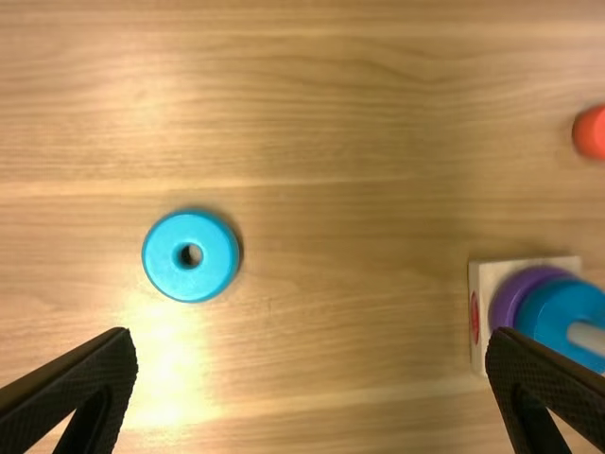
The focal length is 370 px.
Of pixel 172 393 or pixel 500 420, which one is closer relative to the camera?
pixel 172 393

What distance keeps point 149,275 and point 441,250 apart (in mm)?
211

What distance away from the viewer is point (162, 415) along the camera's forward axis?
0.260 metres

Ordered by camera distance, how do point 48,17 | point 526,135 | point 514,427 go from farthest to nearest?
point 526,135 → point 48,17 → point 514,427

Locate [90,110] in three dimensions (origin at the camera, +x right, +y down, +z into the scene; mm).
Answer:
(-147, -79, 250)

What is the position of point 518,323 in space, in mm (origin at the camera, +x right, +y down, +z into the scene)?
(141, 66, 243)

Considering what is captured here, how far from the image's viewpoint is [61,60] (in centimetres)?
24.7

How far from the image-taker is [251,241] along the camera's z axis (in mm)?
266

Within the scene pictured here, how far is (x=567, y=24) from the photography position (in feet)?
0.964

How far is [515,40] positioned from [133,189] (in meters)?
0.311

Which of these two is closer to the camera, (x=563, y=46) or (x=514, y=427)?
(x=514, y=427)

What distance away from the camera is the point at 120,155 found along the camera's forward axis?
0.253 m

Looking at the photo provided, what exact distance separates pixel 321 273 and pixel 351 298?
29mm

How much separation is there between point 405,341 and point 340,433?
84 mm

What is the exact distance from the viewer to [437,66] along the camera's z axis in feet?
0.921

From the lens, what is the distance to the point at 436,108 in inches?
11.07

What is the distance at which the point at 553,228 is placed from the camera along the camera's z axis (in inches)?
11.63

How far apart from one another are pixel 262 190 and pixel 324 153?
5.3cm

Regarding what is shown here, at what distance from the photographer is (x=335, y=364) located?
275 millimetres

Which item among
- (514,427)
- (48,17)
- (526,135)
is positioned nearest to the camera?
(514,427)

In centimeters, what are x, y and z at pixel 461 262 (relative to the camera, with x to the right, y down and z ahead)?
(12.1, 2.9, 28.6)

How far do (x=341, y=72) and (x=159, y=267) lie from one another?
0.188m

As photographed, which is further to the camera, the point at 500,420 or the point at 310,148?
the point at 500,420
